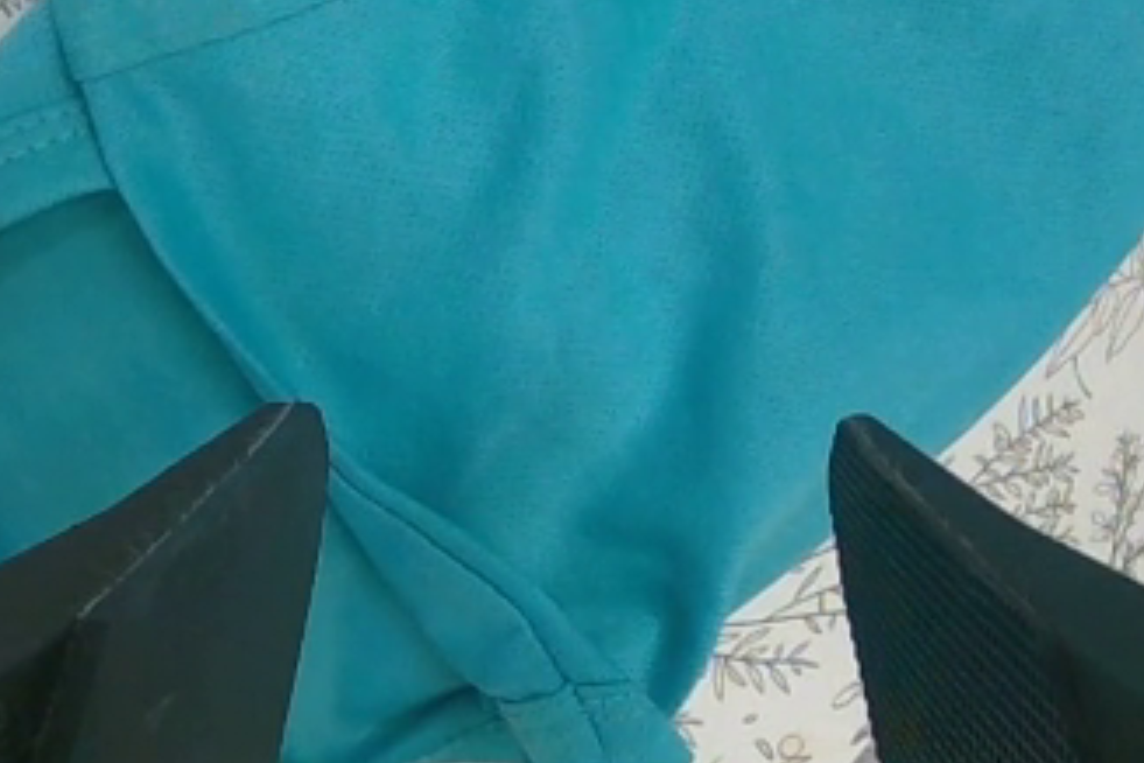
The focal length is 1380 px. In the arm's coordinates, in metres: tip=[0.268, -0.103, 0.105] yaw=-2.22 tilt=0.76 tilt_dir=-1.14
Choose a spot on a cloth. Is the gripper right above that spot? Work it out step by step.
Cloth: pixel (491, 120)
Where the gripper would land: (388, 299)
Offset right in the picture ≈ 0.016 m
Offset up in the picture ≈ 0.026 m
Picture right, in the arm's axes = (cos(yaw), sin(yaw)) = (cos(-2.22), sin(-2.22)) = (-0.605, -0.797)
Picture up, in the arm's axes = (-sin(yaw), cos(yaw)) = (0.797, -0.605)
Move = offset right × picture right + offset up × picture up = 0.016 × (-0.605, -0.797) + 0.026 × (0.797, -0.605) = (0.011, -0.028) m
New position = tip + move = (0.268, -0.103) + (0.011, -0.028) = (0.279, -0.131) m
Length of the move = √(0.011² + (-0.028)²) = 0.030 m
Lined up (within 0.02 m)? 0.030 ≥ 0.02, so no
